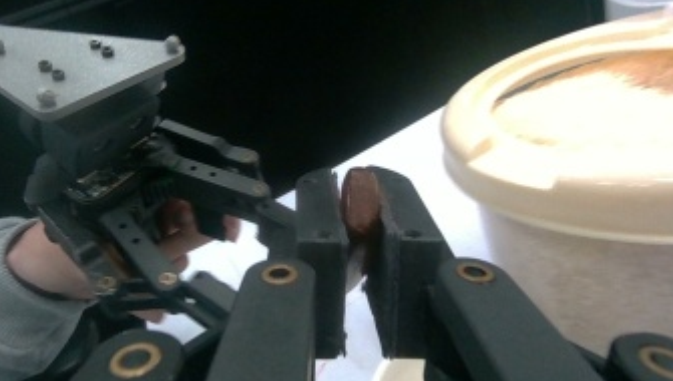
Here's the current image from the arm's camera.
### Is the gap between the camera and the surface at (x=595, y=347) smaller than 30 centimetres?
yes

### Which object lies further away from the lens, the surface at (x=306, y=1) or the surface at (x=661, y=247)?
the surface at (x=306, y=1)

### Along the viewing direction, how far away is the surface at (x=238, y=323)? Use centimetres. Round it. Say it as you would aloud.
six centimetres

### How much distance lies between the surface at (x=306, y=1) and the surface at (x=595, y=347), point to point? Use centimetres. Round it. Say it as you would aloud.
one hundred fifteen centimetres

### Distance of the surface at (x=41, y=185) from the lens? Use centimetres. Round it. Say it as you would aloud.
nineteen centimetres

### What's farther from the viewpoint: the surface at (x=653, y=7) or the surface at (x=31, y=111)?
the surface at (x=653, y=7)

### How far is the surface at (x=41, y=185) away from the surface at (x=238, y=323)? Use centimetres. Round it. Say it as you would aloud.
seventeen centimetres

